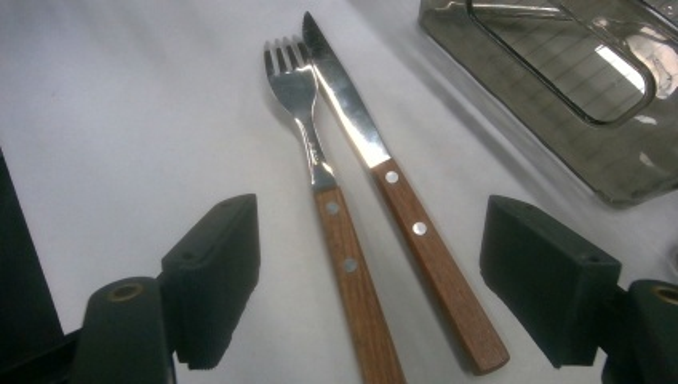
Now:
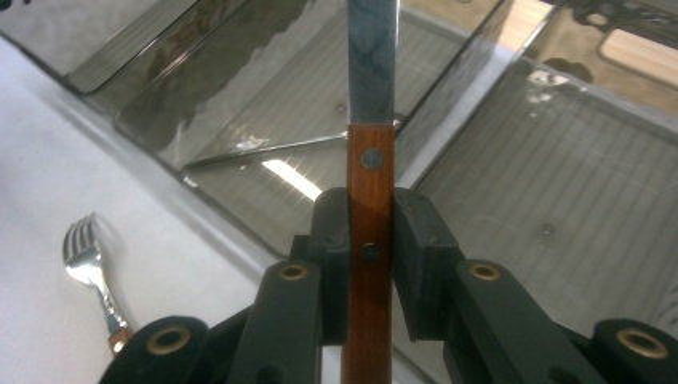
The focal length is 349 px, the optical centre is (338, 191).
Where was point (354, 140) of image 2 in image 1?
moved
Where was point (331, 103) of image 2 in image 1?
out of view
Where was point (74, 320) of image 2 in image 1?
[260, 159]
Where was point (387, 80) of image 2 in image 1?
moved
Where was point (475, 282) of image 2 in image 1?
on the gripper
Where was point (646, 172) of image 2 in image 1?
out of view
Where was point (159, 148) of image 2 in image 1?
out of view
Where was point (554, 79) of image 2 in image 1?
out of view
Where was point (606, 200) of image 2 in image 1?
out of view
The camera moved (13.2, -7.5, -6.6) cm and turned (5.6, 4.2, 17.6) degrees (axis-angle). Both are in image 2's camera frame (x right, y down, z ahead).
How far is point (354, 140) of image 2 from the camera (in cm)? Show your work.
Same point in image 1: it moved, so can't triangulate
Depth by eye ≈ 8.4 cm
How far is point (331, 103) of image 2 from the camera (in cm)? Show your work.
Same point in image 1: out of view, so can't triangulate
Depth by eye ≈ 29.7 cm
